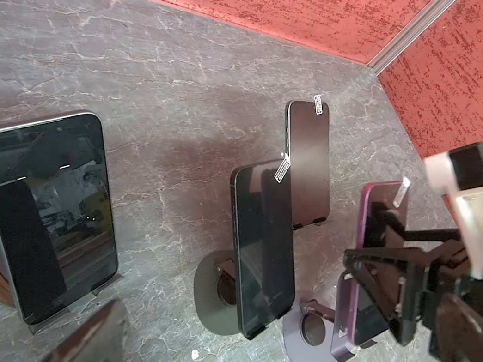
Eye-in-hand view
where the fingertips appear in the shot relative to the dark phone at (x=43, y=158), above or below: below
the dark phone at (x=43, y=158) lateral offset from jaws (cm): left: 15
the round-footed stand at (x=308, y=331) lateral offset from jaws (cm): right: 3
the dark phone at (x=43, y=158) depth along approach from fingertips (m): 0.12
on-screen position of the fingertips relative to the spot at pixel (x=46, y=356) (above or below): above
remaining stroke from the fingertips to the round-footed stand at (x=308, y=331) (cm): 18
